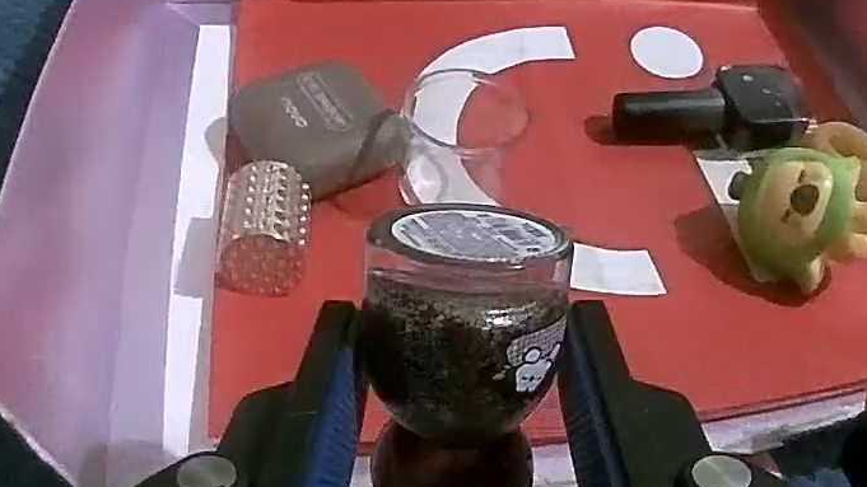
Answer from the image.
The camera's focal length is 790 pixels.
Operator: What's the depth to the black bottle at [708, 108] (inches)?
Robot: 11.2
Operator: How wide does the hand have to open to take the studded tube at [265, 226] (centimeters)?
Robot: 2.5
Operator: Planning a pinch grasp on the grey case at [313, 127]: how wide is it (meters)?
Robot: 0.052
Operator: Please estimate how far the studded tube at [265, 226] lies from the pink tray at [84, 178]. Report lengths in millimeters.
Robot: 53
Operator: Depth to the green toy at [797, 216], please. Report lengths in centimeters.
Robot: 22.8
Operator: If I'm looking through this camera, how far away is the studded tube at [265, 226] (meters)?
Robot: 0.204
